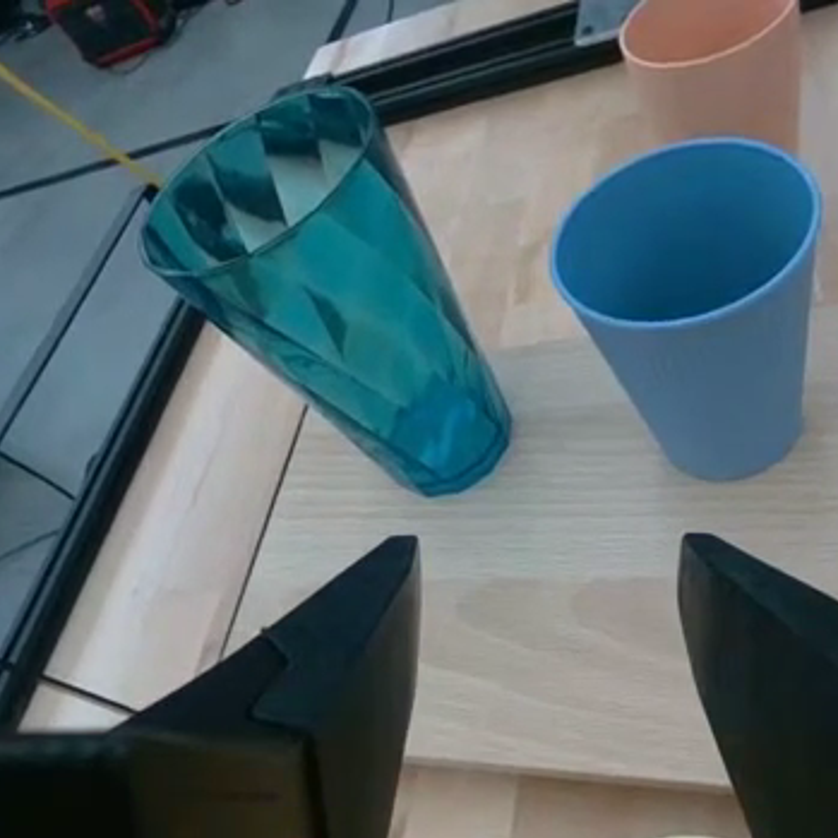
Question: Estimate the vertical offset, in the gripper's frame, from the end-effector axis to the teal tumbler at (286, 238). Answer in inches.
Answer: up by 1.3 inches

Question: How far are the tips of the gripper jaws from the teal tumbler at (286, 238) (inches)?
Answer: 6.0 inches

